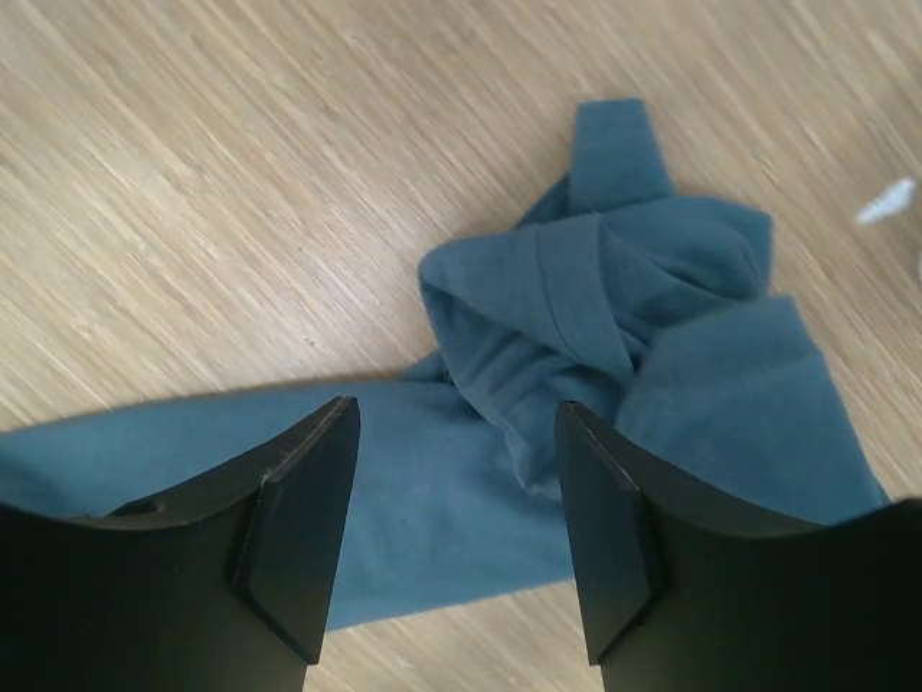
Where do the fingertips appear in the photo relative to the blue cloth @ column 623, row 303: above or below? below
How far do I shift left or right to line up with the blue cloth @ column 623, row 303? right: 0.068m
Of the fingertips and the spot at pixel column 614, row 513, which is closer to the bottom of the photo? the spot at pixel column 614, row 513
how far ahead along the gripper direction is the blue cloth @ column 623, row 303 ~0.079m
